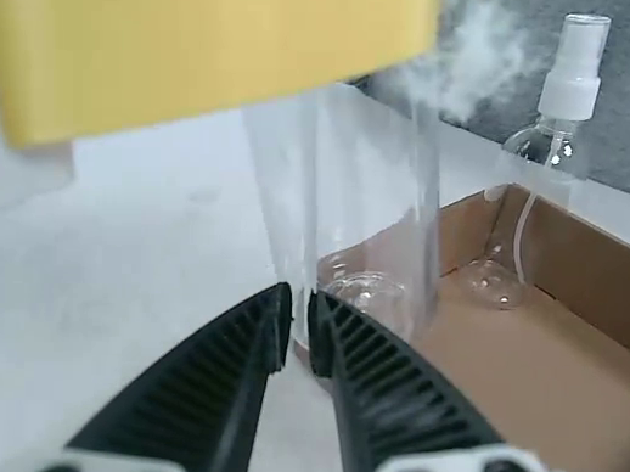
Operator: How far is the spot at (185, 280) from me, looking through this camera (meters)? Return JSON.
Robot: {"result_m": 0.293}
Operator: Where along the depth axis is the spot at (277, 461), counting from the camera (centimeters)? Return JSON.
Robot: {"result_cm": 21.9}
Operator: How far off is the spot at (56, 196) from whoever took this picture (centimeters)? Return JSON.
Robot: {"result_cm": 34.2}
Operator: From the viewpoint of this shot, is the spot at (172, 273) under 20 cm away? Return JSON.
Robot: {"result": false}
